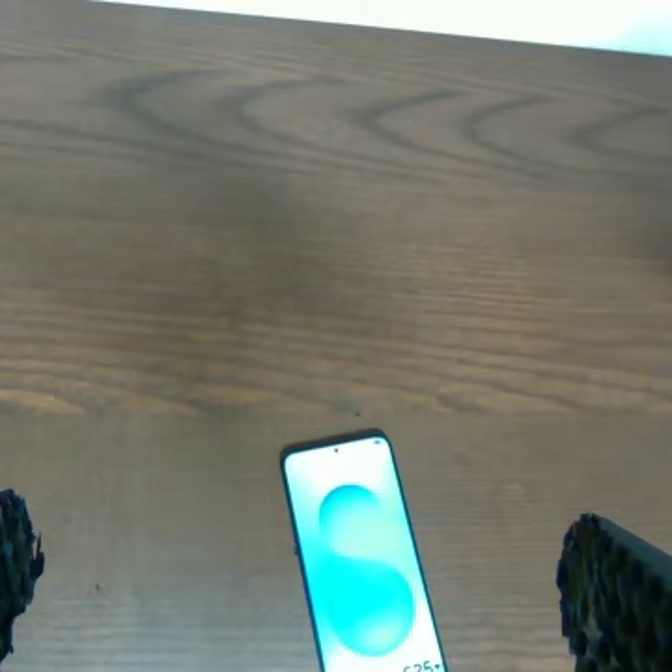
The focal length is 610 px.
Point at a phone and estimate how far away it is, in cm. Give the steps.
Location: (353, 531)
Edges: (302, 572), (416, 548)
Size in the image = √((416 - 302)² + (572 - 548)²) = 116 px
Real size ≈ 7.4 cm
Depth = focal length × real size / size in the image = 610 × 7.4 / 116 = 38.9 cm
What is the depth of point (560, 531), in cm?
41.3
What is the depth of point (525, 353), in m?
0.455
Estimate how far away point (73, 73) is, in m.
0.479
